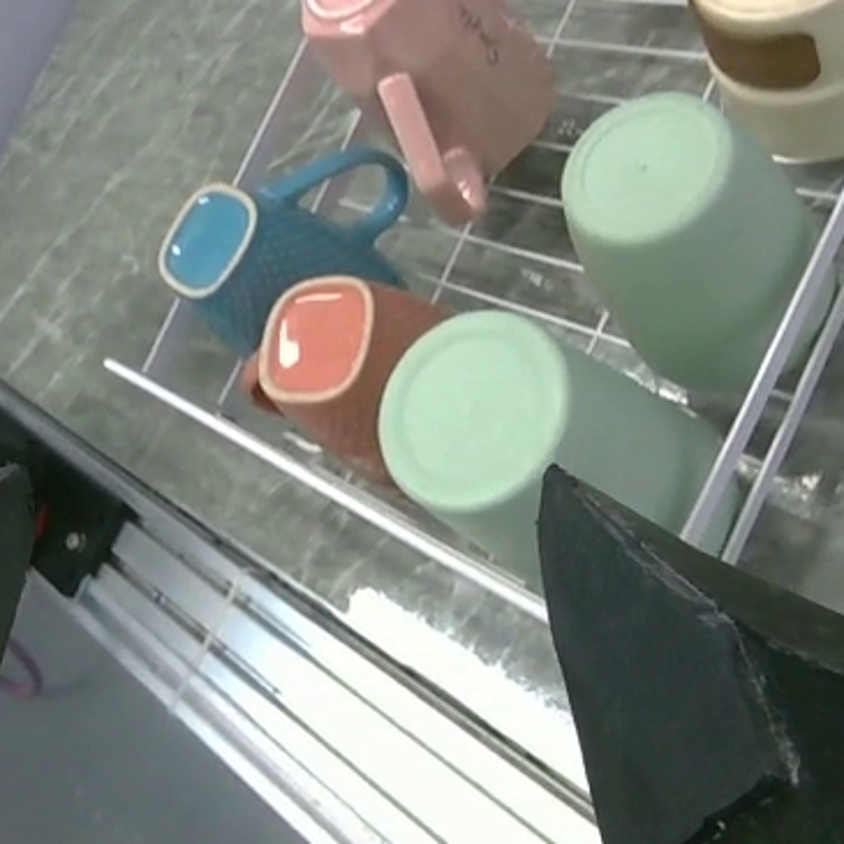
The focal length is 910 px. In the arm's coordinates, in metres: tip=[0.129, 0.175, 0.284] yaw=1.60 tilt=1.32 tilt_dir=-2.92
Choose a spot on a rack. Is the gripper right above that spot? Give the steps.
Rack: at (613, 21)
Where the gripper would land: (719, 641)
Error right in the picture ≈ -0.004 m
Error up in the picture ≈ 0.316 m
Picture right, in the arm's axes = (cos(yaw), sin(yaw)) = (cos(1.60), sin(1.60)) = (-0.029, 1.000)
Picture up, in the arm's axes = (-sin(yaw), cos(yaw)) = (-1.000, -0.029)
Move = error right × picture right + error up × picture up = -0.004 × (-0.029, 1.000) + 0.316 × (-1.000, -0.029) = (-0.316, -0.013) m
Goal = tip + move = (0.129, 0.175) + (-0.316, -0.013) = (-0.187, 0.162) m
Distance to move = √((-0.316)² + (-0.013)²) = 0.316 m
Lined up (within 0.02 m)? 0.316 ≥ 0.02, so no
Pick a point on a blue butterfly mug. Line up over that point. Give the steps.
Blue butterfly mug: at (239, 246)
Where the gripper would land: (719, 641)
Error right in the picture ≈ -0.127 m
Error up in the picture ≈ 0.151 m
Picture right, in the arm's axes = (cos(yaw), sin(yaw)) = (cos(1.60), sin(1.60)) = (-0.029, 1.000)
Picture up, in the arm's axes = (-sin(yaw), cos(yaw)) = (-1.000, -0.029)
Move = error right × picture right + error up × picture up = -0.127 × (-0.029, 1.000) + 0.151 × (-1.000, -0.029) = (-0.147, -0.131) m
Goal = tip + move = (0.129, 0.175) + (-0.147, -0.131) = (-0.018, 0.044) m
Distance to move = √((-0.147)² + (-0.131)²) = 0.197 m
Lined up before the move (within 0.02 m)? 0.197 ≥ 0.02, so no
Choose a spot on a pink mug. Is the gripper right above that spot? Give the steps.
Pink mug: at (410, 26)
Where the gripper would land: (719, 641)
Error right in the picture ≈ -0.046 m
Error up in the picture ≈ 0.227 m
Picture right, in the arm's axes = (cos(yaw), sin(yaw)) = (cos(1.60), sin(1.60)) = (-0.029, 1.000)
Picture up, in the arm's axes = (-sin(yaw), cos(yaw)) = (-1.000, -0.029)
Move = error right × picture right + error up × picture up = -0.046 × (-0.029, 1.000) + 0.227 × (-1.000, -0.029) = (-0.226, -0.053) m
Goal = tip + move = (0.129, 0.175) + (-0.226, -0.053) = (-0.097, 0.122) m
Distance to move = √((-0.226)² + (-0.053)²) = 0.232 m
Lined up (within 0.02 m)? 0.232 ≥ 0.02, so no
